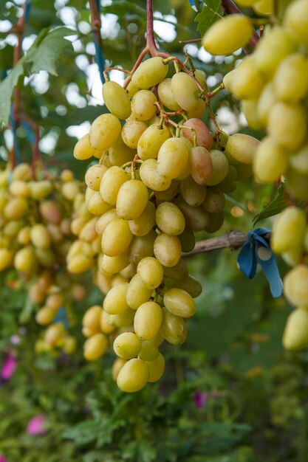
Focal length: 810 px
The bunch of green grapes @ (151,210): how long in centimeters?
Approximately 24.6 cm.

I'm about to grab the green grape @ (230,31). How wide is it in centimeters?
Approximately 2.1 cm.

Identify whichever of the green grape @ (230,31) and the bunch of green grapes @ (151,210) lies farther from the camera.
The bunch of green grapes, I'd say.

